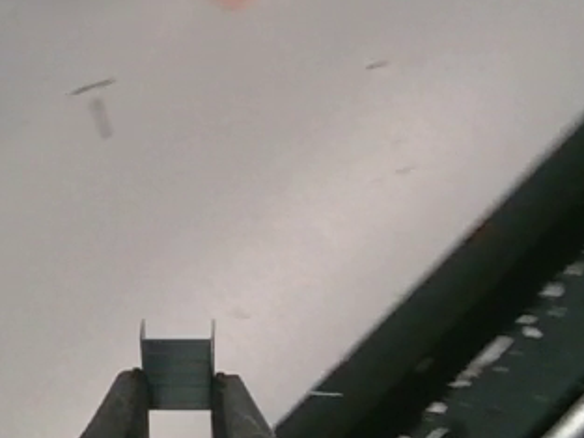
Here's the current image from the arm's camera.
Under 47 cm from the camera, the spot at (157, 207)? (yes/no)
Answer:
Yes
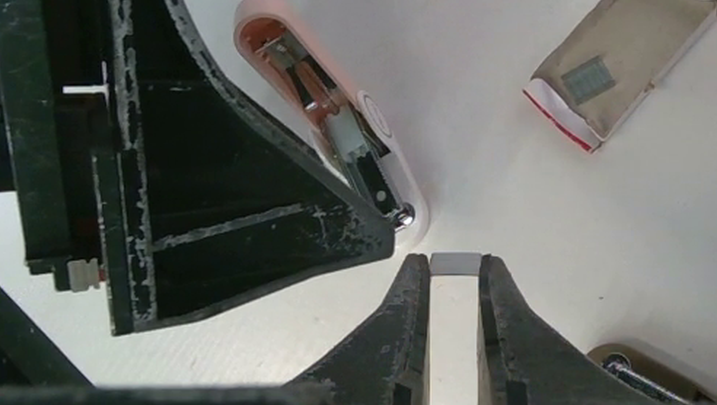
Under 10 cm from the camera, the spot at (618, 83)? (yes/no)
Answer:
No
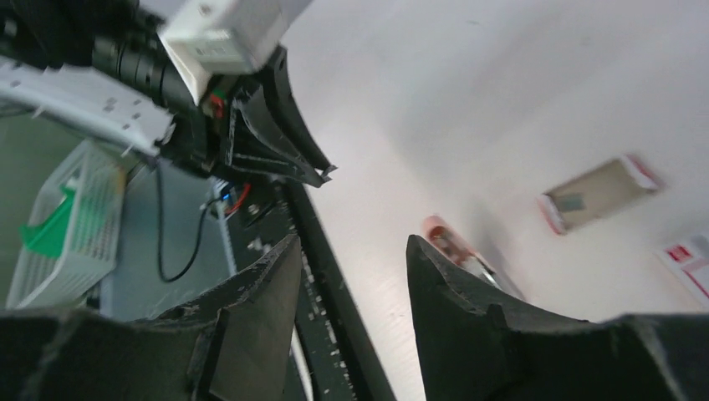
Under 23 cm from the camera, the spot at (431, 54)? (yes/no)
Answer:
No
